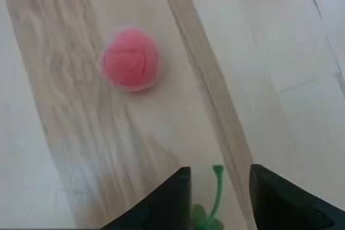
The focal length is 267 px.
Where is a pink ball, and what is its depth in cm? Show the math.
Pixel: (130, 58)
Opposite edges: (115, 85), (151, 38)
Size in the image = sqrt((151 - 115)^2 + (85 - 38)^2) = 59 px
Actual size: about 3.0 cm
Depth = focal length * actual size / size in the image = 267 * 3.0 / 59 = 13.6 cm
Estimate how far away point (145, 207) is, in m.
0.069
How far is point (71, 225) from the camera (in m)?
0.141
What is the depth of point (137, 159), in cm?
14.8
